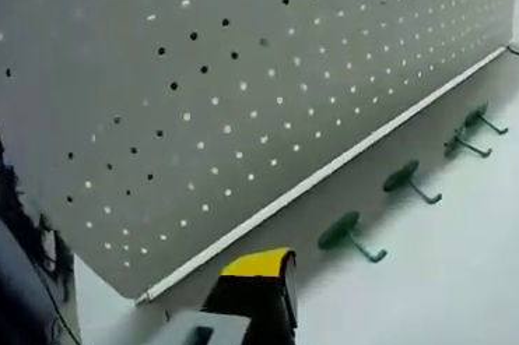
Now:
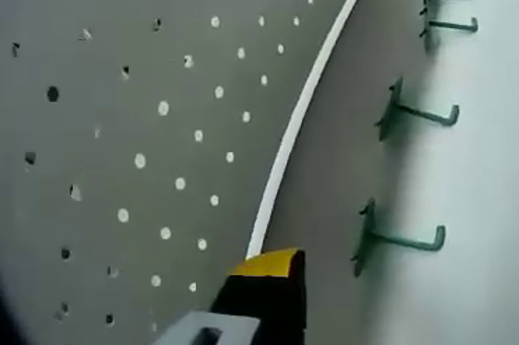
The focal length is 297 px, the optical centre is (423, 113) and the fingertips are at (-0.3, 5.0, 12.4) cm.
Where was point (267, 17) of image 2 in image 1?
[337, 99]
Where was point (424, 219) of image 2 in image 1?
[379, 243]
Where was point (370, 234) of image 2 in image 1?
[345, 230]
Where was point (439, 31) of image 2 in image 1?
[462, 148]
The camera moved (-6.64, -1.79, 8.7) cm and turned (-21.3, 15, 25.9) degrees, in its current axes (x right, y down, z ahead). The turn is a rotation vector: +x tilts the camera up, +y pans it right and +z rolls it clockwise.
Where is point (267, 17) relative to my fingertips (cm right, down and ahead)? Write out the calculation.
Same point in image 1: (337, 99)
Lens distortion: too large to triangulate
Estimated depth ≈ 15.9 cm
Right of the camera ≈ -9.7 cm
Down from the camera ≈ -6.0 cm
Offset = (right, down, depth) − fingertips = (-9.7, -6.0, 15.9) − (-0.3, 5.0, 12.4) = (-9.4, -11.0, 3.5) cm
Between the fingers? no
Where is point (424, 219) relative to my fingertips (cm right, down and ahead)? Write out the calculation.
Same point in image 1: (379, 243)
Lens distortion: large, but it mostly cancels out here
Corrected for the turn = (379, 243) rotated by (21.3, -15, -25.9) degrees = (341, 154)
Disparity in x = 341 − 424 = -83 px
Pixels from centre = 341 − 423 = -82 px
Depth = (focal length × move right − pixels from centre × move ahead) ÷ disparity = (297 × (-6.64) − (-82) × 8.7) ÷ (-83) = (-1972.08 − (-713.4)) ÷ (-83) = -1258.68 ÷ (-83) = 15.2 cm
Right of the camera ≈ 0.1 cm
Down from the camera ≈ 5.7 cm
Offset = (right, down, depth) − fingertips = (0.1, 5.7, 15.2) − (-0.3, 5.0, 12.4) = (0.4, 0.7, 2.8) cm
Between the fingers? no
